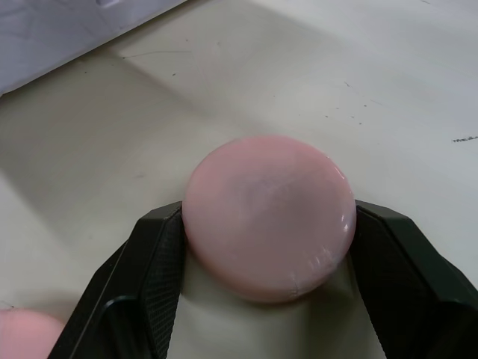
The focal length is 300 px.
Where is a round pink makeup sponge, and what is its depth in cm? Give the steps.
Location: (268, 217)
Edge pixels: (201, 162), (336, 266)
Span in the image = sqrt((336 - 201)^2 + (266 - 162)^2) = 170 px
Real span: about 4.9 cm
Distance from the camera = focal length * real span / span in the image = 300 * 4.9 / 170 = 8.6 cm
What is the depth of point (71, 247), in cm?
9.8
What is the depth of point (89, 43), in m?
0.137
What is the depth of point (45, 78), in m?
0.146
